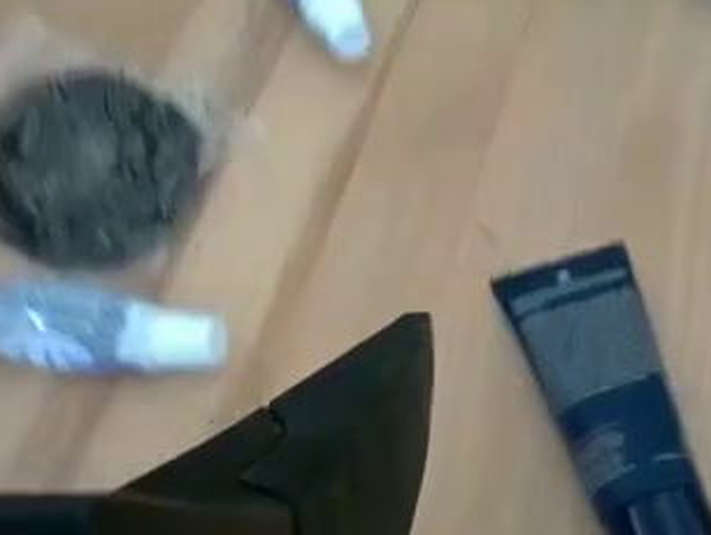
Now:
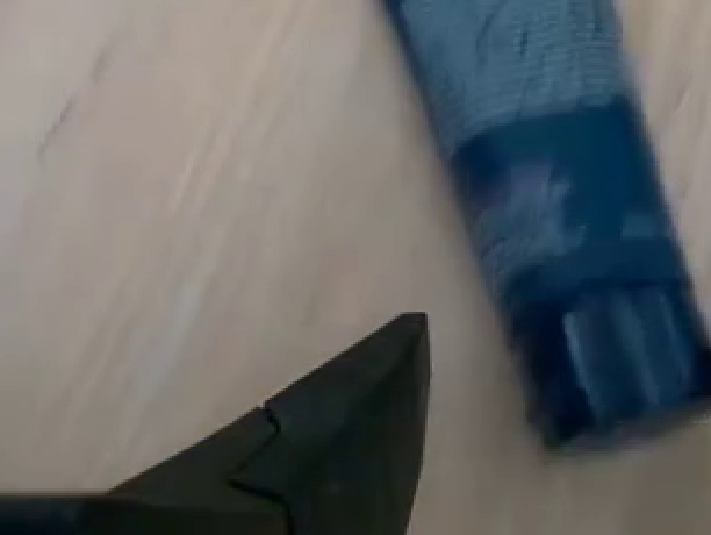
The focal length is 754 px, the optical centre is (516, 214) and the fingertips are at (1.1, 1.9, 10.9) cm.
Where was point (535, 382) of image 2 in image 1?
out of view
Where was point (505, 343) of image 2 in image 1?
[601, 522]
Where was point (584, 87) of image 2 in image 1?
[631, 367]
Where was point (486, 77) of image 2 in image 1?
[574, 367]
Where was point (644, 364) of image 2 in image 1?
out of view
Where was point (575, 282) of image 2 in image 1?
[633, 493]
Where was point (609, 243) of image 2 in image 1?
[651, 466]
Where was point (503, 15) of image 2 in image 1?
[580, 324]
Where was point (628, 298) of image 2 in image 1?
[665, 497]
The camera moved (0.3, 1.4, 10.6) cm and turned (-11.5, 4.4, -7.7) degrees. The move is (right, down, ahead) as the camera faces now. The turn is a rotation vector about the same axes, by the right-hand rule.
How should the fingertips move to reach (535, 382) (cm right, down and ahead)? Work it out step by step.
Same point in image 1: out of view, so can't triangulate
Depth by eye: about 10.3 cm
Right of the camera = (x - centre x) * depth / focal length = (535 - 516) * 10.3 / 754 = 0.3 cm
Down from the camera = (y - centre y) * depth / focal length = (382 - 214) * 10.3 / 754 = 2.3 cm
From the fingertips = (right, down, depth) - fingertips = (0.3, 2.3, 10.3) - (1.1, 1.9, 10.9) = (-0.8, 0.4, -0.6) cm
Is that point where the fingertips would close? yes
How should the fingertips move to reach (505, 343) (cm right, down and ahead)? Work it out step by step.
Same point in image 1: (601, 522)
Lens distortion: too large to triangulate
Depth by eye: about 12.4 cm
Right of the camera = (x - centre x) * depth / focal length = (505 - 516) * 12.4 / 754 = -0.2 cm
Down from the camera = (y - centre y) * depth / focal length = (343 - 214) * 12.4 / 754 = 2.1 cm
From the fingertips = (right, down, depth) - fingertips = (-0.2, 2.1, 12.4) - (1.1, 1.9, 10.9) = (-1.3, 0.2, 1.5) cm
Is that point where the fingertips would close? maybe
